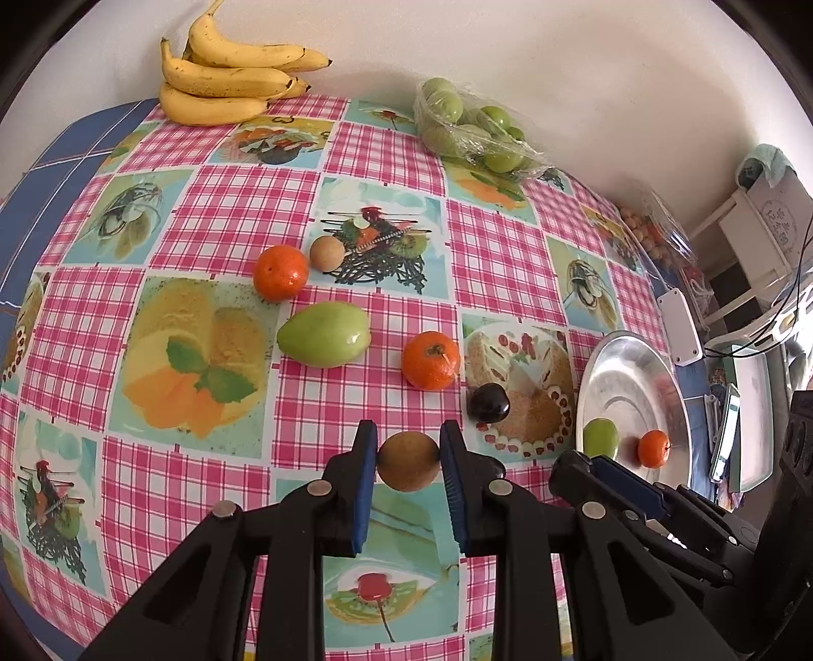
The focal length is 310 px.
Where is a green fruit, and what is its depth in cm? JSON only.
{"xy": [329, 333], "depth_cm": 16.7}
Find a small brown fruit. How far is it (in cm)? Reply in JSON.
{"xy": [407, 460], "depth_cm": 11.6}
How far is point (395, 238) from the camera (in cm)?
24.9
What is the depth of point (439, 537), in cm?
17.3
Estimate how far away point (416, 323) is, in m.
0.22
